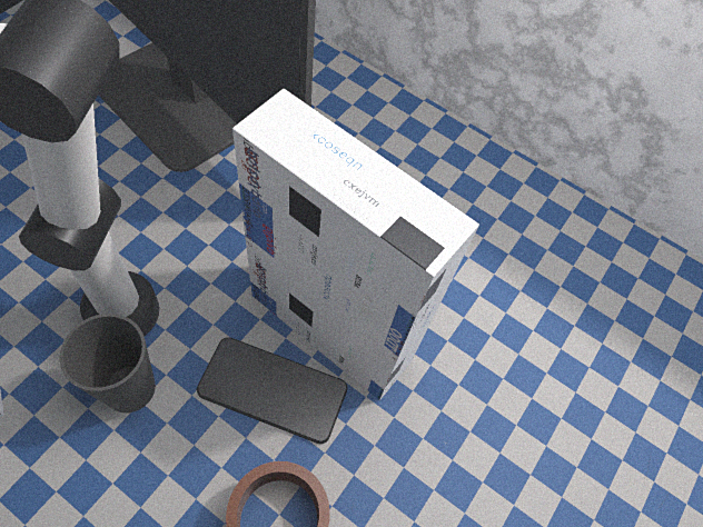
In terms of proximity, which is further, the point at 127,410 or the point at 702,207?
the point at 702,207

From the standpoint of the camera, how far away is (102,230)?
531 mm

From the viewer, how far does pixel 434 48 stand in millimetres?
837

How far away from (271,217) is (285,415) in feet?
0.767

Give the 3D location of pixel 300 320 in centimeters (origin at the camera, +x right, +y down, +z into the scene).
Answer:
(-5.5, 6.2, 67.4)

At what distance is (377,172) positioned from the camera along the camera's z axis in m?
0.465

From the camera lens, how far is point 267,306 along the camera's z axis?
718mm

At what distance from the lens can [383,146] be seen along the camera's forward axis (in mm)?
859

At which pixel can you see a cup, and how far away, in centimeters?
(109, 361), 64.7 centimeters

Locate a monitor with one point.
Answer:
(218, 59)

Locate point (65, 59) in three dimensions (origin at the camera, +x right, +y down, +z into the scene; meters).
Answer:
(-0.161, -0.115, 0.348)

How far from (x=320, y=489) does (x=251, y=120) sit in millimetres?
346

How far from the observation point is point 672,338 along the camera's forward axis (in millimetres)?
753

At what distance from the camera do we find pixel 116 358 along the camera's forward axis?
0.650 metres

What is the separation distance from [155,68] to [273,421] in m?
0.536

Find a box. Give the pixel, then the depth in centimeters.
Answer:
[343,240], 48.0 centimeters

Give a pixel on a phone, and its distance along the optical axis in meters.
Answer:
[273, 389], 0.670 meters

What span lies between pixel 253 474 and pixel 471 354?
28.4 centimetres

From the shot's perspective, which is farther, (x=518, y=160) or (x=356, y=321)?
(x=518, y=160)

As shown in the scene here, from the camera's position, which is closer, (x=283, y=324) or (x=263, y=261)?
(x=263, y=261)

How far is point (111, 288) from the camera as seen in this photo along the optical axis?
2.001ft
